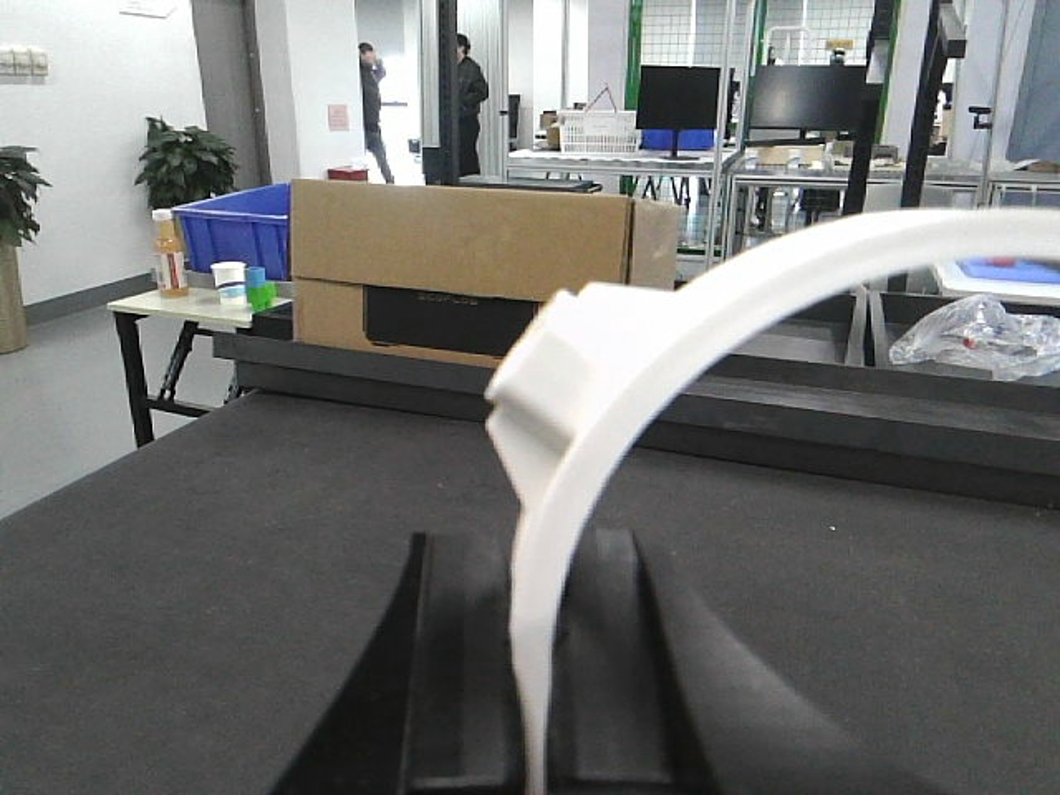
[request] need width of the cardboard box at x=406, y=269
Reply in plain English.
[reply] Edge to edge, the cardboard box at x=406, y=269 spans 0.7 ft.
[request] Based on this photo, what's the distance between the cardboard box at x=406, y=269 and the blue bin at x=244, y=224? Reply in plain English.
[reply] The real-world distance between the cardboard box at x=406, y=269 and the blue bin at x=244, y=224 is approximately 2.8 ft.
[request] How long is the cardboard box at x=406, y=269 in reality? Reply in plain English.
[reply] Judging from the image, the cardboard box at x=406, y=269 is about 1.6 ft long.
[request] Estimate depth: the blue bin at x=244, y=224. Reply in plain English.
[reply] The distance between the lens and the blue bin at x=244, y=224 is 5.8 ft.
